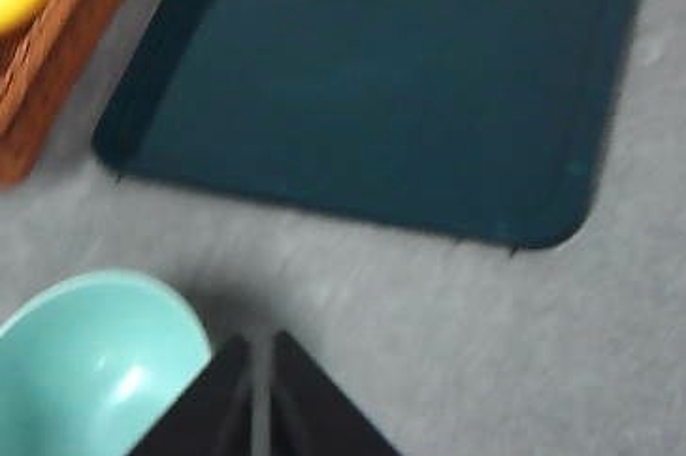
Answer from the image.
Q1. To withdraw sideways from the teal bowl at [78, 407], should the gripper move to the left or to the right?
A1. Right.

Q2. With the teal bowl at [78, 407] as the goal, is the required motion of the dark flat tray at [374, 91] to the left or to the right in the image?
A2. Left.

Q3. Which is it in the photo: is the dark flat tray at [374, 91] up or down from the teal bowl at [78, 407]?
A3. Up.

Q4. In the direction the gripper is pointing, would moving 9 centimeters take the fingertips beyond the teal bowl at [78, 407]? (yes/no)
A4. No.

